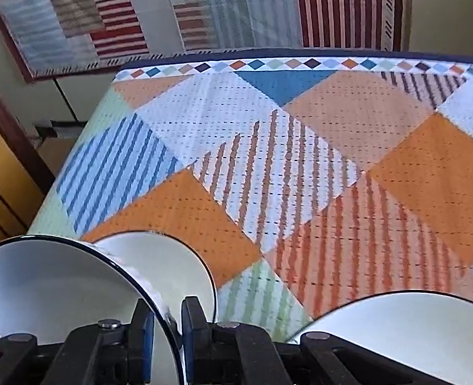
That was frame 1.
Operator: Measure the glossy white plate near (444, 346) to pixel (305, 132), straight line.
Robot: Around 24.4 centimetres
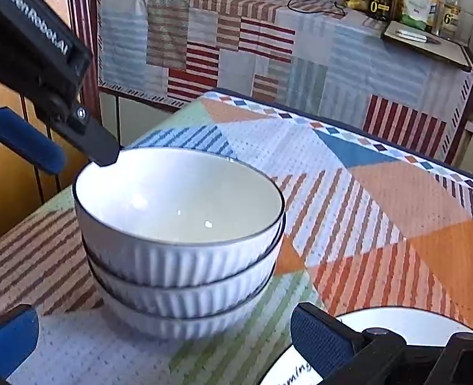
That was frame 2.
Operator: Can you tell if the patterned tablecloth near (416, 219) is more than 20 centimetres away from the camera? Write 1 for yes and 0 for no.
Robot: 1
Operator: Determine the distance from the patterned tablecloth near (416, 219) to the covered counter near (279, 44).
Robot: Around 96.1 centimetres
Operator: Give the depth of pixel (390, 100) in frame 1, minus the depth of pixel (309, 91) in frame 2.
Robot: -86.0 centimetres
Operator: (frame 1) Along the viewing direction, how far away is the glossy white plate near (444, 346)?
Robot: Around 21.3 centimetres
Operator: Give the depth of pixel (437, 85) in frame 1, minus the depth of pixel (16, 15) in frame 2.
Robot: 30.1 centimetres
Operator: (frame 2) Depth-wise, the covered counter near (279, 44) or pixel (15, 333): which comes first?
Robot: Pixel (15, 333)
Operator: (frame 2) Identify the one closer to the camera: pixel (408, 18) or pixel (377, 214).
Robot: Pixel (377, 214)
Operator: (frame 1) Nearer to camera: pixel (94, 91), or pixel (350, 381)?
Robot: Pixel (350, 381)
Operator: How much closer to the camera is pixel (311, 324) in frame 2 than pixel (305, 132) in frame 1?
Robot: 27.8 centimetres
